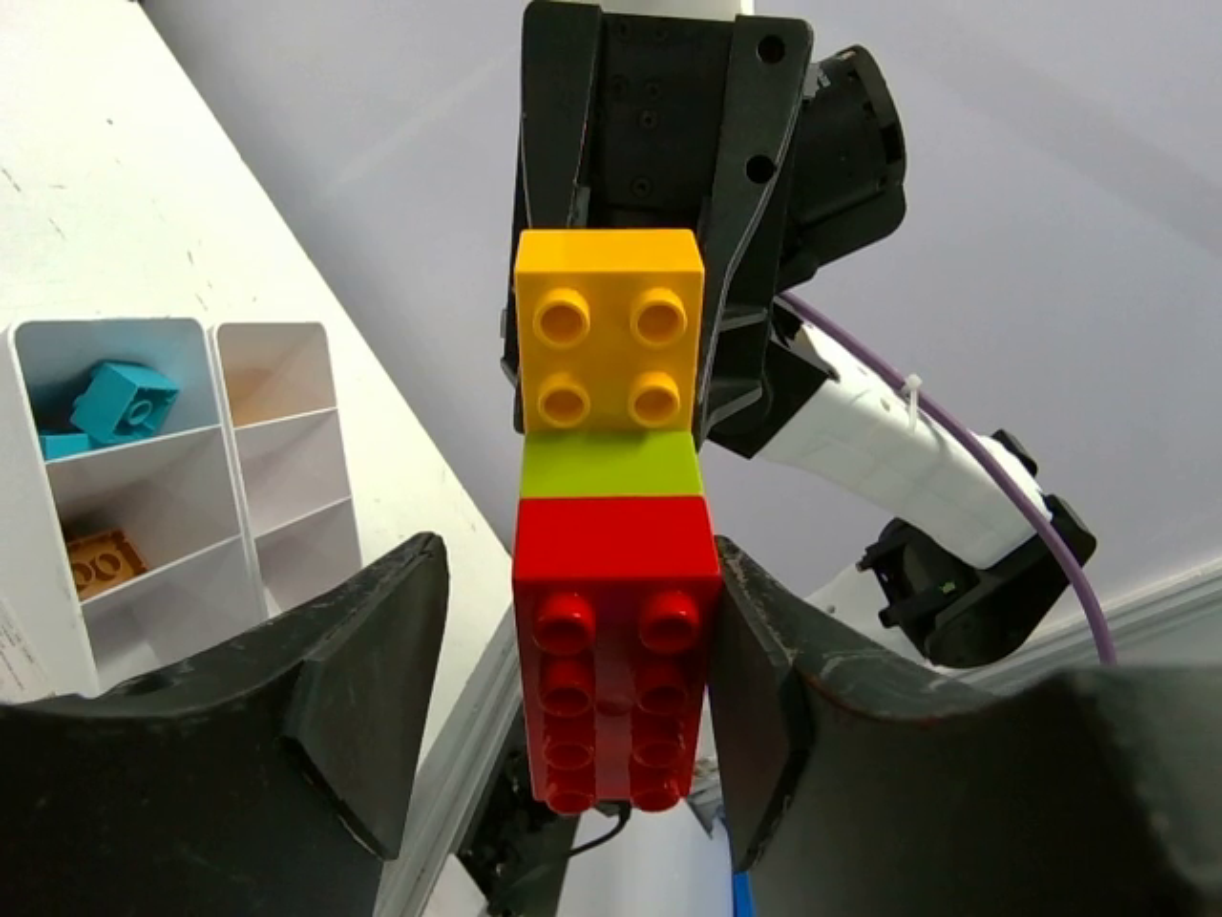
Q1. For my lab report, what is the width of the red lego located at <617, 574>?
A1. ~0.030 m.

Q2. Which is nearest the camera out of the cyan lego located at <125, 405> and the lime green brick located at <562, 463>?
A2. The lime green brick.

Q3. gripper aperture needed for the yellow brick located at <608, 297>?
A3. ~0.030 m.

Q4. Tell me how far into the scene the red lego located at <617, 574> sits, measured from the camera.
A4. ~0.114 m.

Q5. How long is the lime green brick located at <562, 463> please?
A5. ~0.031 m.

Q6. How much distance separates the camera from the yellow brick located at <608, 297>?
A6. ~0.125 m.

